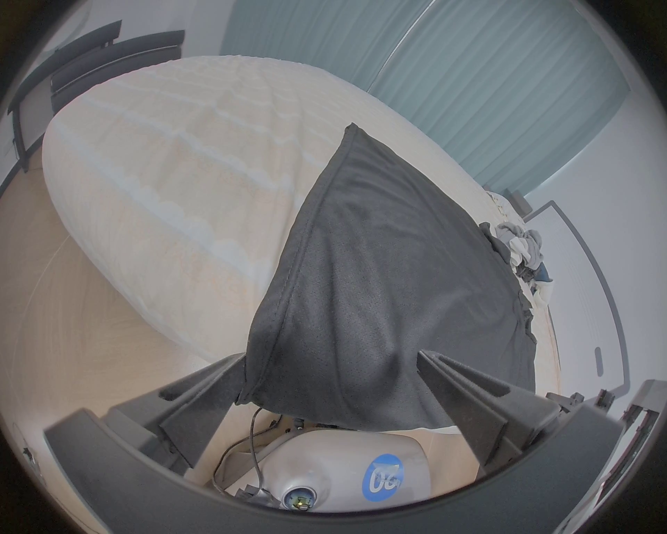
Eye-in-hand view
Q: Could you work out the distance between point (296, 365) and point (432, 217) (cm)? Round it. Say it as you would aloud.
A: twenty-seven centimetres
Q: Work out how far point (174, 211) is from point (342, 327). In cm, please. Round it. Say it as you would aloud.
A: fourteen centimetres
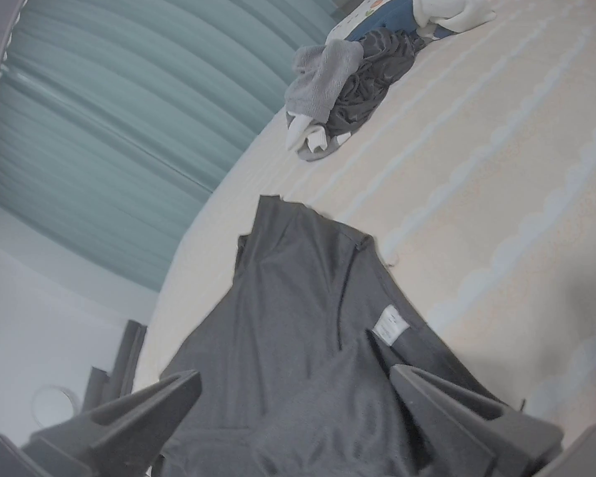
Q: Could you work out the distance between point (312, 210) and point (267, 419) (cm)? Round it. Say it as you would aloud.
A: twenty-three centimetres
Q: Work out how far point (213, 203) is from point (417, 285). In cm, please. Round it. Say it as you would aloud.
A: one hundred fourteen centimetres
